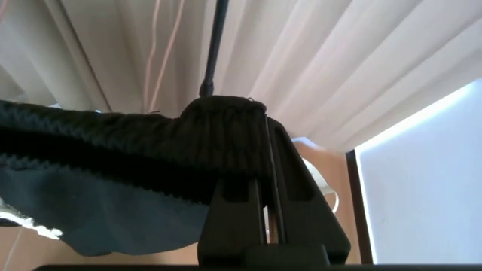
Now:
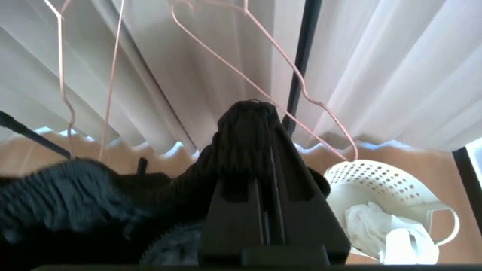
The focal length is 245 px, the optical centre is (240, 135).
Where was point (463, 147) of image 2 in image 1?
[353, 150]
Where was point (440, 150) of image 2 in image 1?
[337, 150]
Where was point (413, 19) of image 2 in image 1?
[324, 26]
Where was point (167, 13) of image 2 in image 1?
out of view
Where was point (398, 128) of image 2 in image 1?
[309, 127]
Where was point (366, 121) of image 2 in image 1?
[283, 116]
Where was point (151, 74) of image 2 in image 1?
[71, 22]
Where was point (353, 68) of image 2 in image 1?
[276, 61]
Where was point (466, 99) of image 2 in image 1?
[358, 108]
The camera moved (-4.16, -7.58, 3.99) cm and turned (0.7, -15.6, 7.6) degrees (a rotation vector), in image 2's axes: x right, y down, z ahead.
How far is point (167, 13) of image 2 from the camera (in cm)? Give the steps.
Same point in image 1: out of view, so can't triangulate
Estimated depth ≈ 65.3 cm
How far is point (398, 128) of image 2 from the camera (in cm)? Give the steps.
Same point in image 1: (309, 127)
Lens distortion: small
Corrected for the turn = (309, 127) rotated by (-0.7, 15.6, -7.6) degrees = (387, 114)
Parallax in y = 114 - 128 = -14 px
Pixels from centre = 114 - 135 = -21 px
Depth = (focal length * move down - pixels from centre * move ahead) / parallax = (245 * (-7.58) - (-21) * 3.99) / (-14) = (-1857.1 - (-83.79)) / (-14) = -1773.31 / (-14) = 126.7 cm
